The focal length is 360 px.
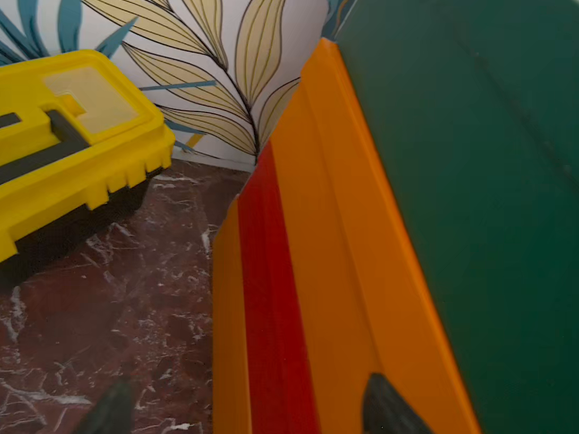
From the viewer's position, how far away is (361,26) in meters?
0.285

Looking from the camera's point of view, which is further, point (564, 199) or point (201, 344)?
point (201, 344)

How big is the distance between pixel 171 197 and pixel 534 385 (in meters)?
0.532

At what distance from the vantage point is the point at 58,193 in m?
0.325

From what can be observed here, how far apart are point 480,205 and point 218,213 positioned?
0.492 m

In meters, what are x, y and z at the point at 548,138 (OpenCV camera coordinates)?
(0.102, -0.030, 0.153)

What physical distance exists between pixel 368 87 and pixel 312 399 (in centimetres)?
21.5

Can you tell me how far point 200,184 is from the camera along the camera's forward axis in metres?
0.631

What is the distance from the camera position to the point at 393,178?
9.03 inches

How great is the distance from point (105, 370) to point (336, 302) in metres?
0.315

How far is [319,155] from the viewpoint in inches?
11.86

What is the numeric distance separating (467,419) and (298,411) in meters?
0.147

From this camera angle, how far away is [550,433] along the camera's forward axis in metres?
0.143

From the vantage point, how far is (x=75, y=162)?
32.9cm

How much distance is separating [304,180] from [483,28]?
16.9 centimetres

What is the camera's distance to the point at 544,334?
0.484ft

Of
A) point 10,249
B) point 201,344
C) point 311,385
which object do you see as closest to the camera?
point 311,385

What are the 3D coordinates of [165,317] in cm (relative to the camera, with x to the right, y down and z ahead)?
(-17.0, 12.6, 48.0)

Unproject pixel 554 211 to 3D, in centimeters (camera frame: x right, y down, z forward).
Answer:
(9.9, -0.3, 14.9)

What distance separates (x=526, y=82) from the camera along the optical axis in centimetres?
16.3

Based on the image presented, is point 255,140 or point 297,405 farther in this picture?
point 255,140

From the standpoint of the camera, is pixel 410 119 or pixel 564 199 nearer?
pixel 564 199

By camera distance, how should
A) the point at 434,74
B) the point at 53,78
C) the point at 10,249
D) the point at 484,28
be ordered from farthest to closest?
the point at 53,78, the point at 10,249, the point at 434,74, the point at 484,28
